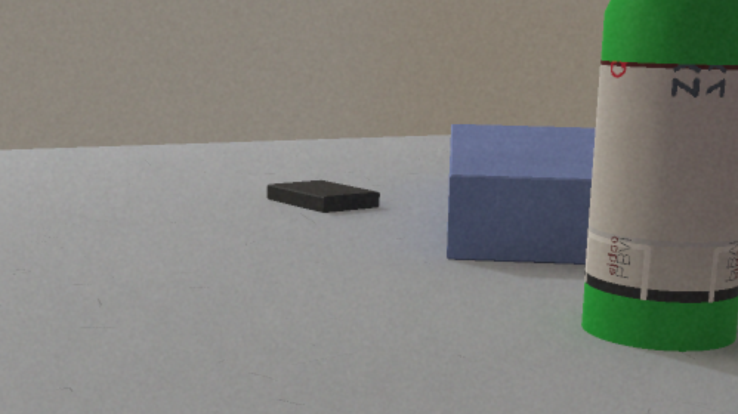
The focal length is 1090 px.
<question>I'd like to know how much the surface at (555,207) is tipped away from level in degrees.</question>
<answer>90</answer>
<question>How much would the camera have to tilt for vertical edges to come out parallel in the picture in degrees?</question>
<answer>9</answer>
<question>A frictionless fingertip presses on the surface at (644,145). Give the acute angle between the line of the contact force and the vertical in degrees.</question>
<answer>90</answer>
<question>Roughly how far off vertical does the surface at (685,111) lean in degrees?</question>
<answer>0</answer>
